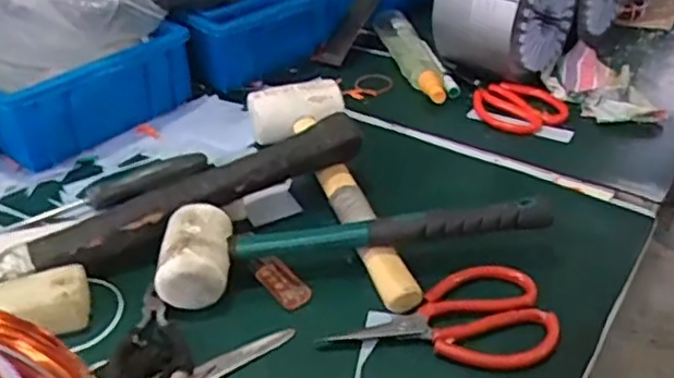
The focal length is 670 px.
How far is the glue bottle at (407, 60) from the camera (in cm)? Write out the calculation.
Edges: (379, 13), (445, 101)
True size across the line of sight ≈ 13.0 cm
Apparent size = √((445 - 379)² + (101 - 13)²) = 110 px
Distance = focal length · true size / apparent size = 670 · 13.0 / 110 = 79.2 cm
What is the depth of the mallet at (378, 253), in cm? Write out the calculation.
Edges: (166, 228), (553, 221)
True size across the line of sight ≈ 28.7 cm
Apparent size = √((553 - 166)² + (228 - 221)²) = 387 px
Distance = focal length · true size / apparent size = 670 · 28.7 / 387 = 49.7 cm
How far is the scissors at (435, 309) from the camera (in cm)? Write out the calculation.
Edges: (321, 341), (559, 322)
True size across the line of sight ≈ 16.5 cm
Apparent size = √((559 - 321)² + (341 - 322)²) = 239 px
Distance = focal length · true size / apparent size = 670 · 16.5 / 239 = 46.3 cm
